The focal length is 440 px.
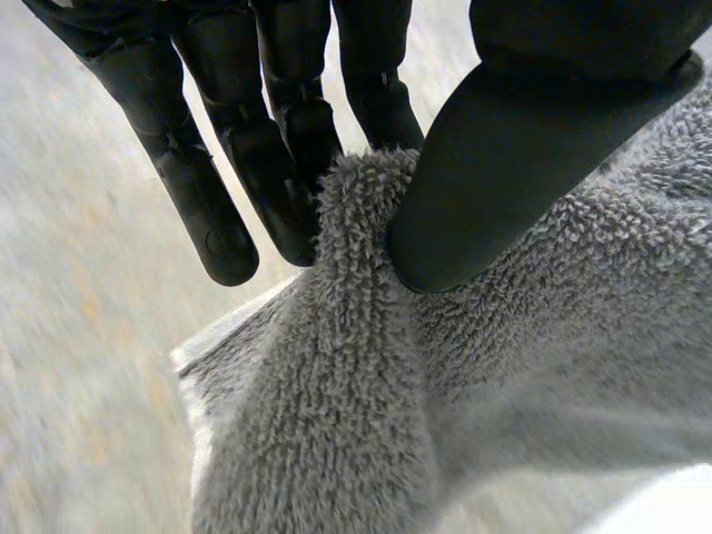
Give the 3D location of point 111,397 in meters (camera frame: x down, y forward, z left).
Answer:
(0.172, 0.587, 0.332)

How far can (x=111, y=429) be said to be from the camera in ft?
1.887

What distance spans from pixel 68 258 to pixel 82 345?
0.436ft

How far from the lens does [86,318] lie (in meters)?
0.614

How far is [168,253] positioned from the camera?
65.9 centimetres

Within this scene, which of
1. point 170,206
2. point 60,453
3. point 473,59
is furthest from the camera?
point 473,59

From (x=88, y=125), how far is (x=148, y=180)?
142mm

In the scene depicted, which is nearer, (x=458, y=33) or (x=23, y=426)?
(x=23, y=426)

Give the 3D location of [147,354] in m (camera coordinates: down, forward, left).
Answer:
(0.118, 0.611, 0.295)

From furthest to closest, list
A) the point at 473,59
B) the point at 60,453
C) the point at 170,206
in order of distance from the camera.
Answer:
the point at 473,59
the point at 170,206
the point at 60,453

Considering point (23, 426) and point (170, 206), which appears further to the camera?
point (170, 206)

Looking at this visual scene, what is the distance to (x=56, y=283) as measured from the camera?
0.623m

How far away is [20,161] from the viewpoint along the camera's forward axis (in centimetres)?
66.9

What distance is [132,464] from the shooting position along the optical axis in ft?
1.858

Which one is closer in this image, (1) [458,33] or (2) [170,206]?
(2) [170,206]

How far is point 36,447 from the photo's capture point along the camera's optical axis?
1.829 ft

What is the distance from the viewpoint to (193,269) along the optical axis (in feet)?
2.153

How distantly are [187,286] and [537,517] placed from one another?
0.608 m

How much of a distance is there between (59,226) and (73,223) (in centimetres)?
2.0

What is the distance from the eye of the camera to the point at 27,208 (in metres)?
0.649

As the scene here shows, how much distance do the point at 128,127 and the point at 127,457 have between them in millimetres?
507

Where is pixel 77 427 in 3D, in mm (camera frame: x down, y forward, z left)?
(207, 571, 369)

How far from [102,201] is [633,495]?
917mm
